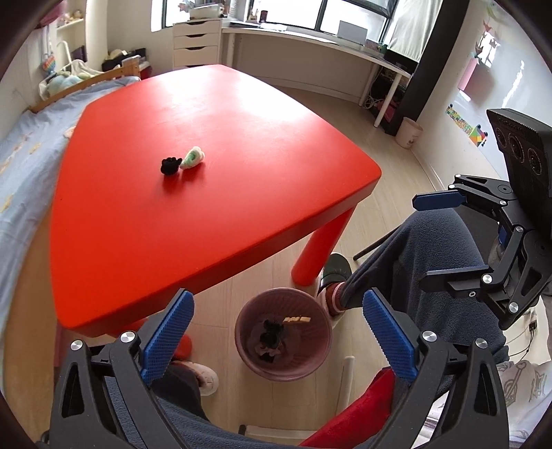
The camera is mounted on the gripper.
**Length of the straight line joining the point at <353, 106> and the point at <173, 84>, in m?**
1.856 m.

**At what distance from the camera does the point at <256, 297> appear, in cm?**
44.2 cm.

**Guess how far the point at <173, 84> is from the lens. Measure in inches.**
17.0 in.

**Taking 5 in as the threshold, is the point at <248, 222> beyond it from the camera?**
Yes.

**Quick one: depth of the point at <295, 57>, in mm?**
1449 mm.

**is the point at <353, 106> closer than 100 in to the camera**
Yes.

